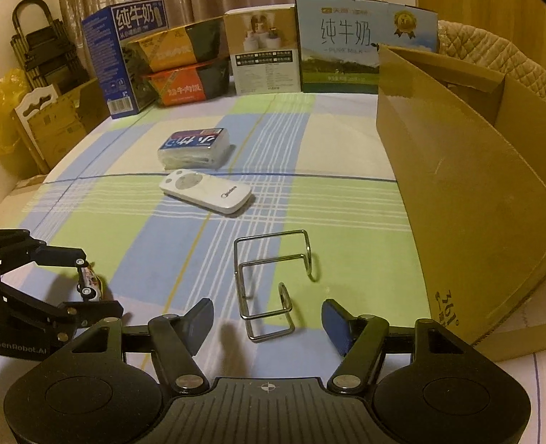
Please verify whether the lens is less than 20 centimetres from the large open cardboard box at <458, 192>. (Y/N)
Y
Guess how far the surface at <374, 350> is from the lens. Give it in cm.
6.8 centimetres
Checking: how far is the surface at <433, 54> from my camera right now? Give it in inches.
9.9 inches
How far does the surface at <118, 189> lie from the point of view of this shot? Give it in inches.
12.3 inches
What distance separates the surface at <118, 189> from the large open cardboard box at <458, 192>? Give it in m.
0.363 metres
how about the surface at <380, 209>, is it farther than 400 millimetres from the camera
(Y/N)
N
